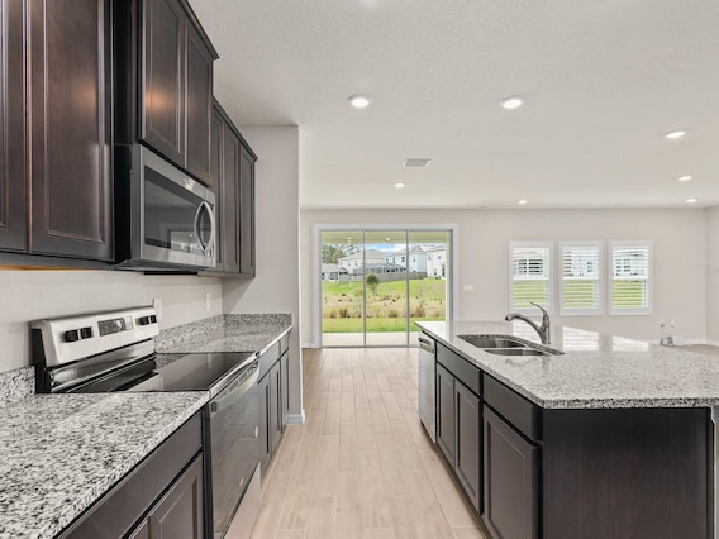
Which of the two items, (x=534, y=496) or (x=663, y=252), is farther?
(x=663, y=252)

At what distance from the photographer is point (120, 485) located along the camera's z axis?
0.88 metres

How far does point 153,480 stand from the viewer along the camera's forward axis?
3.38 ft

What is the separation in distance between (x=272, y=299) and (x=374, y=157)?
1894mm

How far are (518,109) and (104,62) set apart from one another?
2.77 meters

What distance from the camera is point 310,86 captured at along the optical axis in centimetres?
266

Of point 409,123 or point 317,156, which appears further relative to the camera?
point 317,156

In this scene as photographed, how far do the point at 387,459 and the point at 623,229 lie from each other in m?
7.10

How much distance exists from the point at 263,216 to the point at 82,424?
8.43 feet

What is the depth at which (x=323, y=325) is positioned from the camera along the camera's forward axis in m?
7.40

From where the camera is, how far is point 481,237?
7.56 metres

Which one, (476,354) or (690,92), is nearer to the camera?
(476,354)

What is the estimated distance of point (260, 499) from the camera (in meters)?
2.23

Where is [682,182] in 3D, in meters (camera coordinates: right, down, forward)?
(4.40, -1.18, 5.57)

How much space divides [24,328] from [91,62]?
92cm

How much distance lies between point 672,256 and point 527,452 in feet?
26.9

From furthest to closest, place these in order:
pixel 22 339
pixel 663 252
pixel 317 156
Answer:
1. pixel 663 252
2. pixel 317 156
3. pixel 22 339

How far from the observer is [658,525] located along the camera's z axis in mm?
1431

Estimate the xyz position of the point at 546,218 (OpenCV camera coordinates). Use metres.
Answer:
(3.52, -0.97, 7.65)

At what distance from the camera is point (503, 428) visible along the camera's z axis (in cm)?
171

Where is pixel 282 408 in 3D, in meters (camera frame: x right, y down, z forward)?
(-0.60, 1.08, 3.10)

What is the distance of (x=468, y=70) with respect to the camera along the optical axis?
8.12 ft

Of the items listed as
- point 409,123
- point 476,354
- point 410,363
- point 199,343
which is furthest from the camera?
point 410,363
